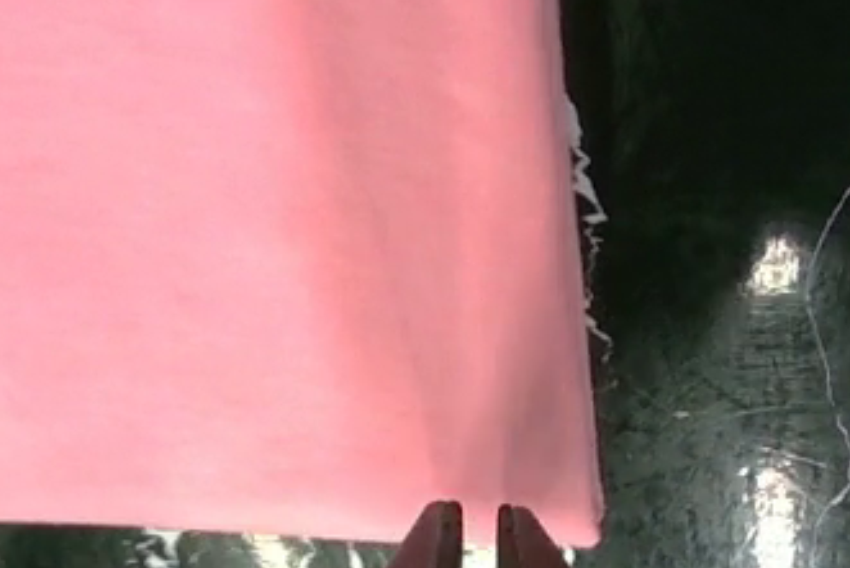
[INFO] the pink cloth at column 114, row 152 side relative to gripper (left/right): left
